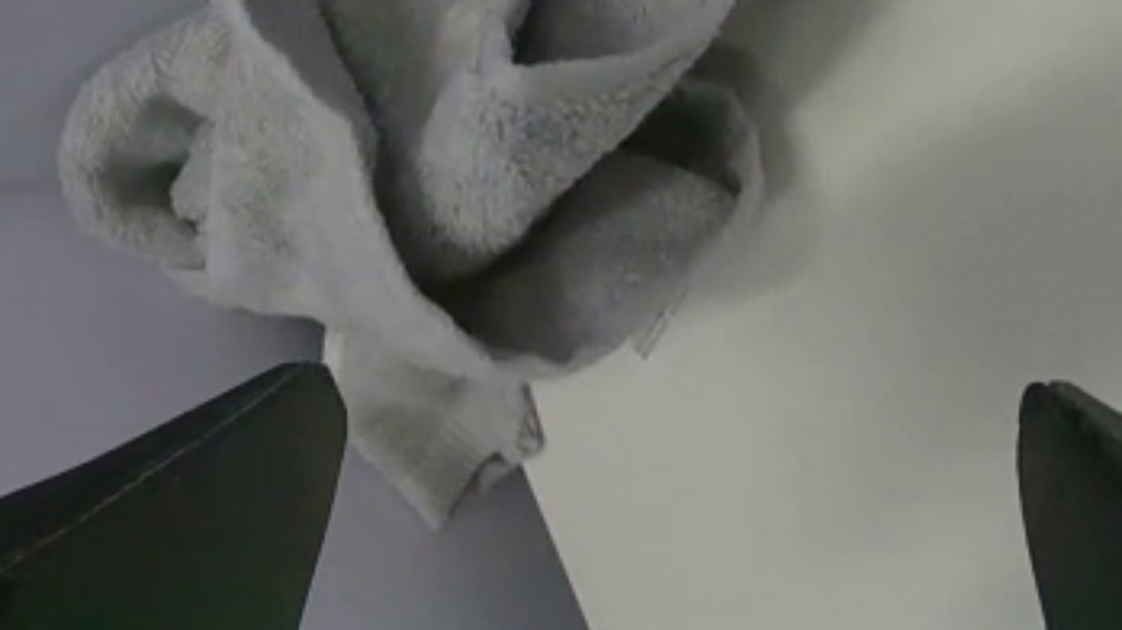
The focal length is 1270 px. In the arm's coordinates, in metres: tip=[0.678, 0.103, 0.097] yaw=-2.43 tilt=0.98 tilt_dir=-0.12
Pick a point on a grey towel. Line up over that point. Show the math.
Grey towel: at (435, 133)
Spot straight below the gripper: (1020, 299)
Gap right in the picture ≈ -0.065 m
Gap up in the picture ≈ 0.026 m
Picture right, in the arm's axes = (cos(yaw), sin(yaw)) = (cos(-2.43), sin(-2.43)) = (-0.757, -0.653)
Picture up, in the arm's axes = (-sin(yaw), cos(yaw)) = (0.653, -0.757)
Move = gap right × picture right + gap up × picture up = -0.065 × (-0.757, -0.653) + 0.026 × (0.653, -0.757) = (0.066, 0.023) m
Goal = tip + move = (0.678, 0.103) + (0.066, 0.023) = (0.744, 0.126) m
Distance to move = √(0.066² + 0.023²) = 0.070 m
Lined up to begin with (within 0.02 m)? 0.070 ≥ 0.02, so no
